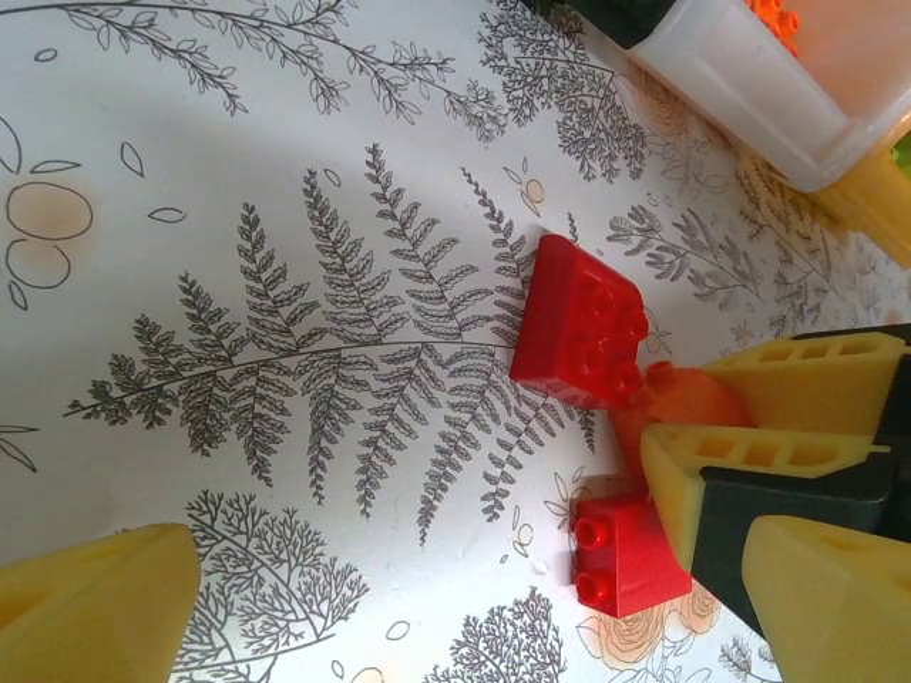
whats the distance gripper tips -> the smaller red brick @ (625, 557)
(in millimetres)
89
